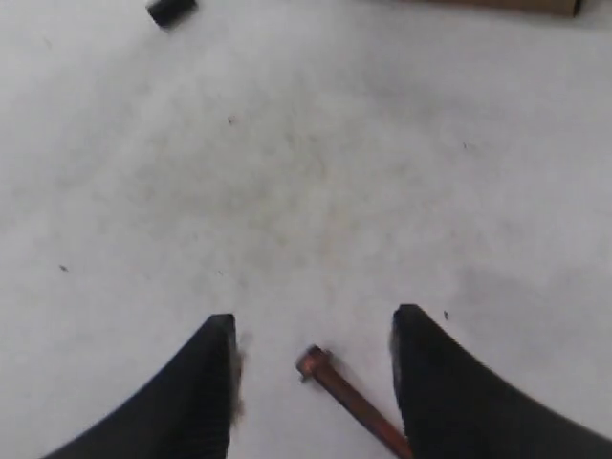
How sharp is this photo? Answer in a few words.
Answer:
Soft and slightly blurry.
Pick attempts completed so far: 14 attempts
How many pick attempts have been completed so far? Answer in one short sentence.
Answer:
14 attempts have been completed so far.
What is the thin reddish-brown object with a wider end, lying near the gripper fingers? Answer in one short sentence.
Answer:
It looks like a copper-coloured or rusty bolt.
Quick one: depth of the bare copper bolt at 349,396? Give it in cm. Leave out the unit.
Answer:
21.6
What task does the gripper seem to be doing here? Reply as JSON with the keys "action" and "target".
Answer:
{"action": "reach to pick up", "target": "reddish-brown bolt-like object"}
